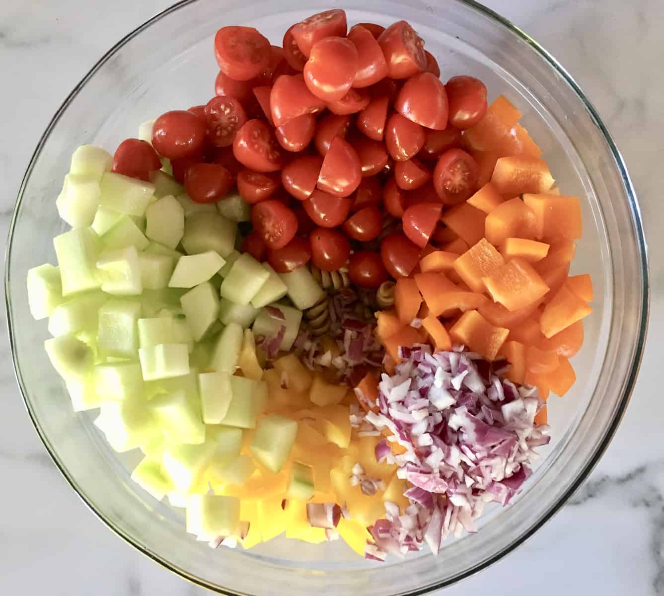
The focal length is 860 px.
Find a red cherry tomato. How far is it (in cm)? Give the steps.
Pixel: (331, 68)
Endpoints: (321, 99), (340, 37)
Size in pixels = √((340 − 321)² + (99 − 37)²) = 65 px
Real size ≈ 2.5 cm
Depth = focal length × real size / size in pixels = 860 × 2.5 / 65 = 33.1 cm
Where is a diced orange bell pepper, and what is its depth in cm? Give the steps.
Pixel: (515, 284)
Endpoints: (484, 282), (548, 287)
Size in pixels = √((548 − 484)² + (287 − 282)²) = 64 px
Real size ≈ 2.5 cm
Depth = focal length × real size / size in pixels = 860 × 2.5 / 64 = 33.6 cm
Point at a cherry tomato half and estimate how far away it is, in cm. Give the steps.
Pixel: (423, 101)
Endpoints: (409, 78), (442, 129)
Size in pixels = √((442 − 409)² + (129 − 78)²) = 61 px
Real size ≈ 2.5 cm
Depth = focal length × real size / size in pixels = 860 × 2.5 / 61 = 35.2 cm
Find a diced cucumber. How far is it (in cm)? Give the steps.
Pixel: (78, 260)
Endpoints: (77, 228), (78, 291)
Size in pixels = √((78 − 77)² + (291 − 228)²) = 63 px
Real size ≈ 2.5 cm
Depth = focal length × real size / size in pixels = 860 × 2.5 / 63 = 34.1 cm
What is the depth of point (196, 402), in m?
0.345
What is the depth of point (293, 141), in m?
0.356
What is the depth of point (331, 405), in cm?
37.8
